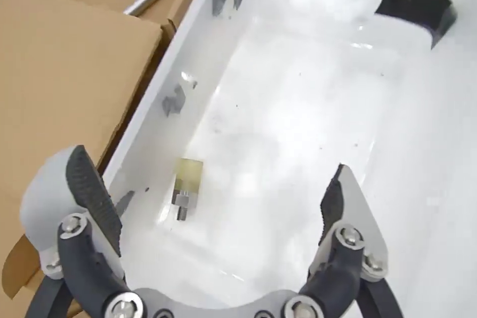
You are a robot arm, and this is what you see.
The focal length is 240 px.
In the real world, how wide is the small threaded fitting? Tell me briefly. The physical width of the small threaded fitting comes out to 25 mm.
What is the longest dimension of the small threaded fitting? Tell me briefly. The estimated length of the small threaded fitting is 58 mm.
